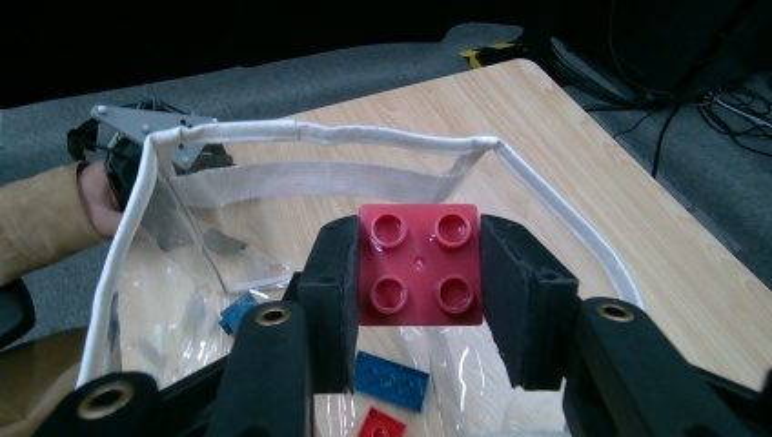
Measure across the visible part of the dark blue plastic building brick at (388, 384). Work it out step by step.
True span ≈ 3.0 cm
Edge pixels: (383, 400), (395, 364)
Apparent span = sqrt((395 - 383)^2 + (400 - 364)^2) = 38 px
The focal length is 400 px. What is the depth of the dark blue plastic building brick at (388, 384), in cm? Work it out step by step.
Depth = focal length * true span / apparent span = 400 * 3.0 / 38 = 31.6 cm
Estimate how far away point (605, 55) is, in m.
1.492
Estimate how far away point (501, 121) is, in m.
0.522
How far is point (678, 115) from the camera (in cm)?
151.9
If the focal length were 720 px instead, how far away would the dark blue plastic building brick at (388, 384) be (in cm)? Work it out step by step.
Depth = focal length * true span / apparent span = 720 * 3.0 / 38 = 56.8 cm
